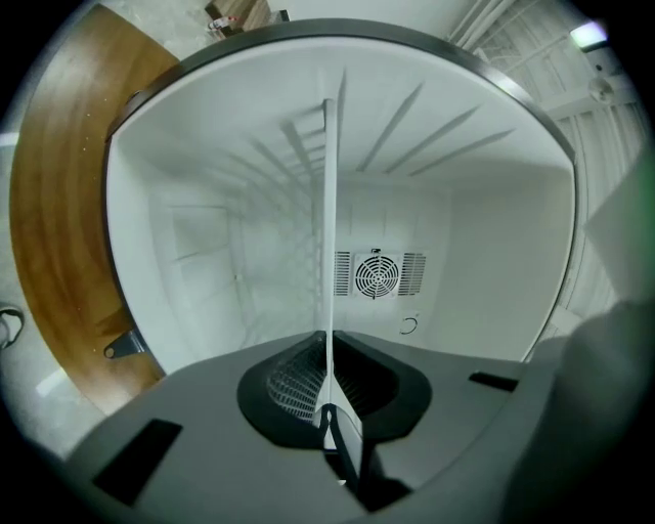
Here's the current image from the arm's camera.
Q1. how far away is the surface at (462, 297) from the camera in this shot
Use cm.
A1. 23.0 cm or so.

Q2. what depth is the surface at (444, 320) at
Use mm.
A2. Somewhere near 263 mm.

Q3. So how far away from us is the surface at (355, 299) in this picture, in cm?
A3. It's about 28.8 cm away.

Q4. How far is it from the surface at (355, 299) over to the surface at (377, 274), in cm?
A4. Close to 6.4 cm.

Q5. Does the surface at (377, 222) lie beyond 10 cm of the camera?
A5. yes

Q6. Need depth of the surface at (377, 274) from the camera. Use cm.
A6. Maybe 26.5 cm.

